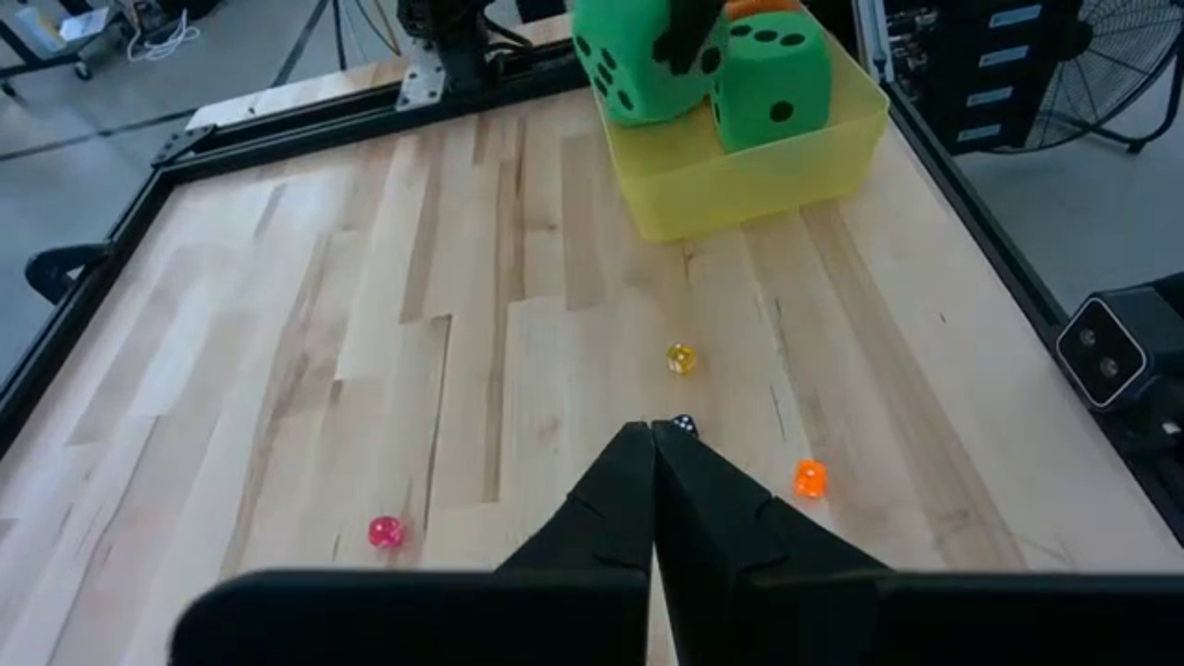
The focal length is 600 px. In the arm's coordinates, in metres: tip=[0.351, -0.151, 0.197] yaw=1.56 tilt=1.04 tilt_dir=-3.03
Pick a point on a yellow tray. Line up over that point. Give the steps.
Yellow tray: pixel (813, 158)
Where the gripper would land: below the picture
Offset right in the picture ≈ 0.105 m
Offset up in the picture ≈ 0.297 m
Picture right, in the arm's axes = (cos(yaw), sin(yaw)) = (cos(1.56), sin(1.56)) = (0.011, 1.000)
Picture up, in the arm's axes = (-sin(yaw), cos(yaw)) = (-1.000, 0.011)
Move = offset right × picture right + offset up × picture up = 0.105 × (0.011, 1.000) + 0.297 × (-1.000, 0.011) = (-0.296, 0.108) m
Target = tip + move = (0.351, -0.151) + (-0.296, 0.108) = (0.055, -0.043) m
Length of the move = √((-0.296)² + 0.108²) = 0.315 m
Lined up already (within 0.02 m)? 0.315 ≥ 0.02, so no
